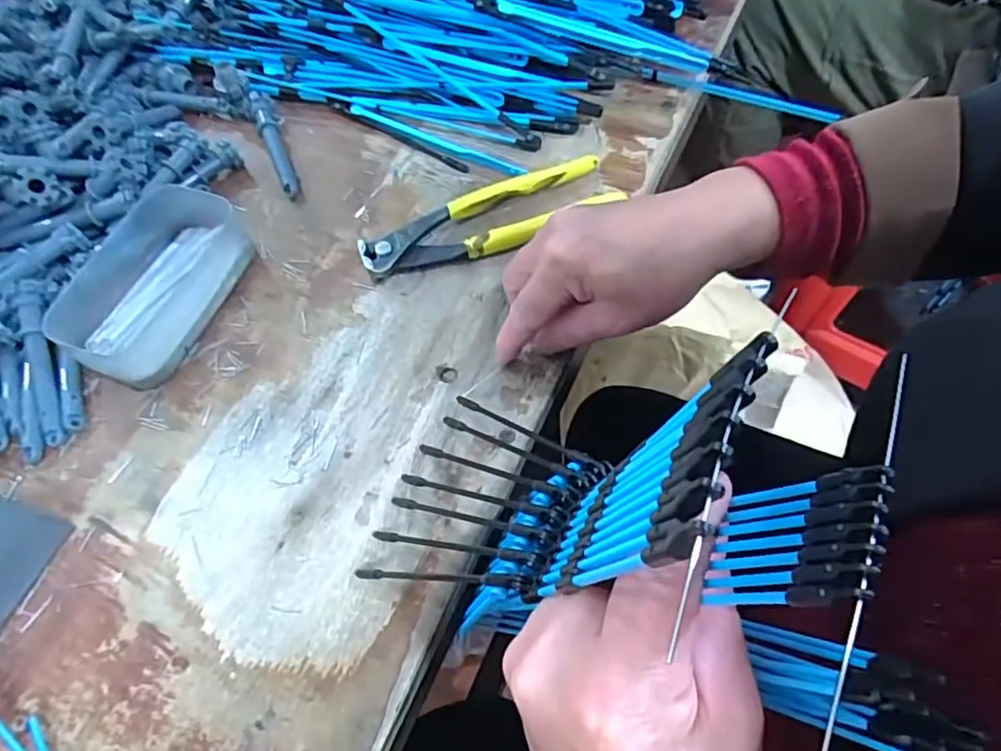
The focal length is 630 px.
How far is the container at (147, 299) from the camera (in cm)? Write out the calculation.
Edges: (218, 194), (88, 368)
Physical size across the view: about 12.8 cm
Size in pixels = sqrt((218 - 88)^2 + (368 - 194)^2) = 217 px
Distance = focal length * physical size / size in pixels = 630 * 12.8 / 217 = 37.2 cm
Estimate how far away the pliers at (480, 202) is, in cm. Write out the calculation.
Edges: (358, 254), (598, 166)
Physical size across the view: about 15.8 cm
Size in pixels = sqrt((598 - 358)^2 + (254 - 166)^2) = 256 px
Distance = focal length * physical size / size in pixels = 630 * 15.8 / 256 = 38.9 cm
